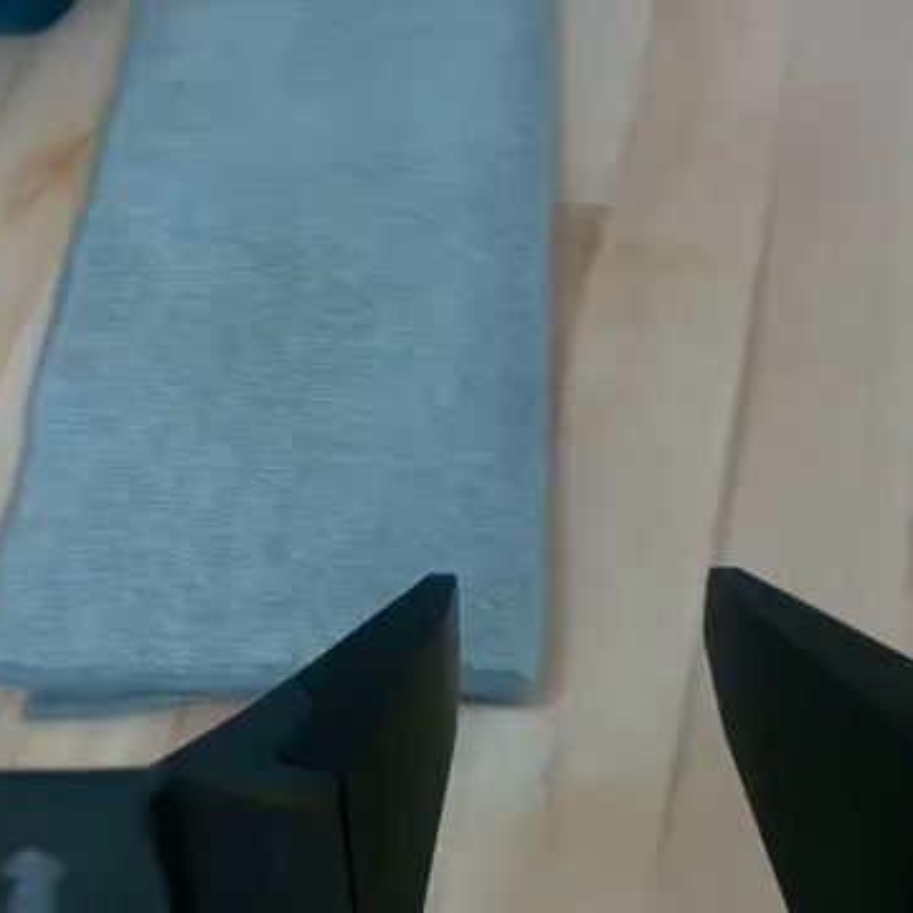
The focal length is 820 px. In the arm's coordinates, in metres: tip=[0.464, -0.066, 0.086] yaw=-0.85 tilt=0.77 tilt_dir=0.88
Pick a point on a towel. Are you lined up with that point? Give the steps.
Towel: at (287, 452)
Where the gripper would land if lowered vertically: (608, 697)
Error right in the picture ≈ -0.084 m
Error up in the picture ≈ 0.067 m
Picture right, in the arm's axes = (cos(yaw), sin(yaw)) = (cos(-0.85), sin(-0.85)) = (0.660, -0.751)
Picture up, in the arm's axes = (-sin(yaw), cos(yaw)) = (0.751, 0.660)
Move = error right · picture right + error up · picture up = -0.084 · (0.660, -0.751) + 0.067 · (0.751, 0.660) = (-0.005, 0.107) m
Target = tip + move = (0.464, -0.066) + (-0.005, 0.107) = (0.459, 0.041) m
Length of the move = √((-0.005)² + 0.107²) = 0.107 m
Lined up (within 0.02 m)? 0.107 ≥ 0.02, so no
